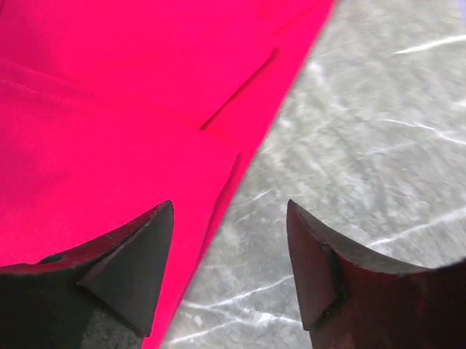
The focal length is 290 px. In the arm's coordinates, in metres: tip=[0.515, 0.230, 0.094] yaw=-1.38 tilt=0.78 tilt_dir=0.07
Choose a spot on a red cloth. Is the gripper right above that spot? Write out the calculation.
Red cloth: at (141, 103)
Spot straight below the gripper: (222, 188)
Offset right in the picture ≈ -0.057 m
Offset up in the picture ≈ 0.062 m
Picture right, in the arm's axes = (cos(yaw), sin(yaw)) = (cos(-1.38), sin(-1.38)) = (0.190, -0.982)
Picture up, in the arm's axes = (-sin(yaw), cos(yaw)) = (0.982, 0.190)
Move = offset right × picture right + offset up × picture up = -0.057 × (0.190, -0.982) + 0.062 × (0.982, 0.190) = (0.050, 0.068) m
New position = tip + move = (0.515, 0.230) + (0.050, 0.068) = (0.565, 0.298) m
Length of the move = √(0.050² + 0.068²) = 0.084 m
Lined up (within 0.02 m)? 0.084 ≥ 0.02, so no
